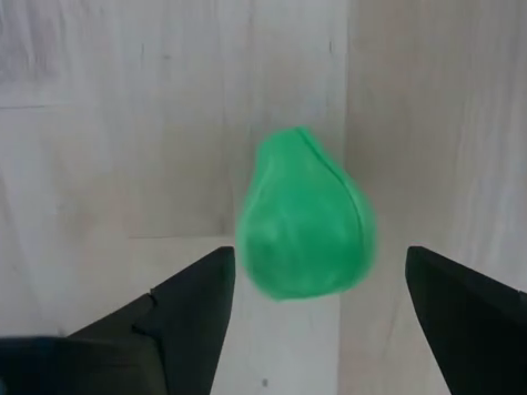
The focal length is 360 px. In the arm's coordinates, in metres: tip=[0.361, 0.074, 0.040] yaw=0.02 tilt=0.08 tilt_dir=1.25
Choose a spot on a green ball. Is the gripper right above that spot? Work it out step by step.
Green ball: pixel (305, 218)
Going straight down, the gripper lands at: (324, 263)
Offset right in the image ≈ -0.006 m
Offset up in the image ≈ 0.014 m
Image right, in the arm's axes = (cos(yaw), sin(yaw)) = (cos(0.02), sin(0.02)) = (1.000, 0.020)
Image up, in the arm's axes = (-sin(yaw), cos(yaw)) = (-0.020, 1.000)
Move = offset right · image right + offset up · image up = -0.006 · (1.000, 0.020) + 0.014 · (-0.020, 1.000) = (-0.006, 0.014) m
New position = tip + move = (0.361, 0.074) + (-0.006, 0.014) = (0.355, 0.088) m
Distance to move = √((-0.006)² + 0.014²) = 0.015 m
Lined up (within 0.02 m)? 0.015 < 0.02, so yes
